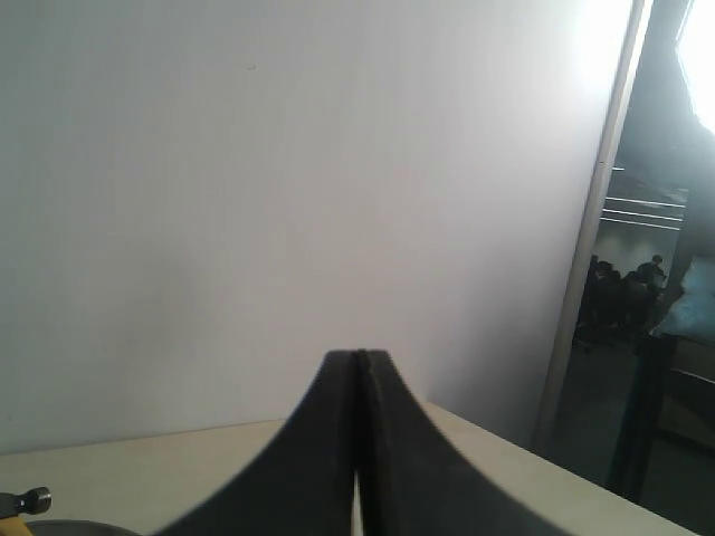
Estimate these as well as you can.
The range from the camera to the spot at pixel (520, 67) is 115 cm.
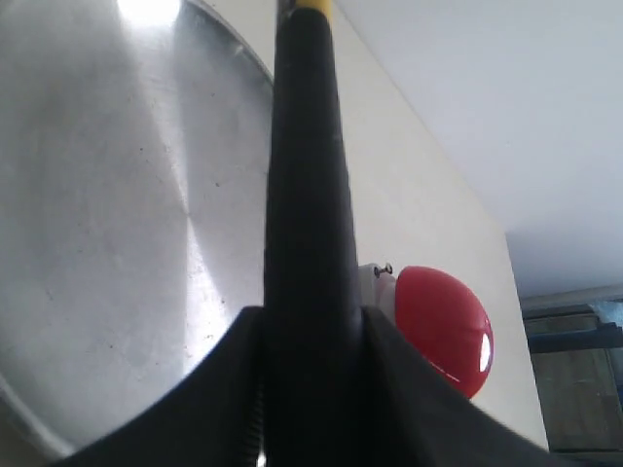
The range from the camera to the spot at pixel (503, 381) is 61 cm.
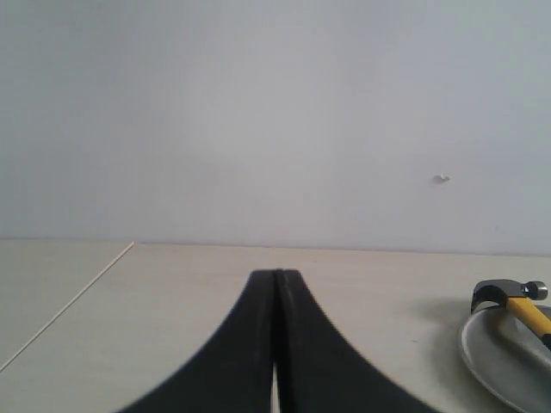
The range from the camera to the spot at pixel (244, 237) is 72 cm.
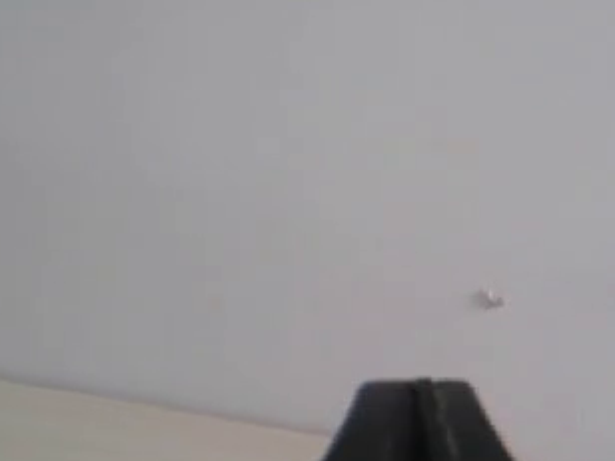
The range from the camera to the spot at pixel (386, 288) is 68 cm.
